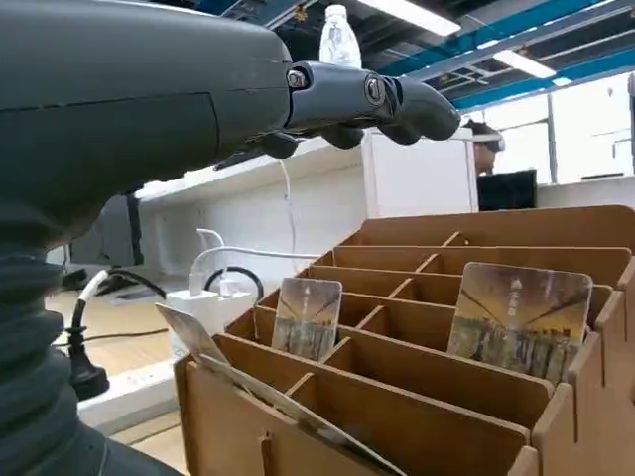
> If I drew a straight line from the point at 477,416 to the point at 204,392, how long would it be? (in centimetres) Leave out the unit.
15.5
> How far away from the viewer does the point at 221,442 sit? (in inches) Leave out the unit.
8.7
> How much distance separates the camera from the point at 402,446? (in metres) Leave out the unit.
0.151
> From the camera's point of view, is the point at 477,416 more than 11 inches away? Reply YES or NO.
NO
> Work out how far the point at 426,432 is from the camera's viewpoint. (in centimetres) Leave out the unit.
14.1
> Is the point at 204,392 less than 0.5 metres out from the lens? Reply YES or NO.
YES
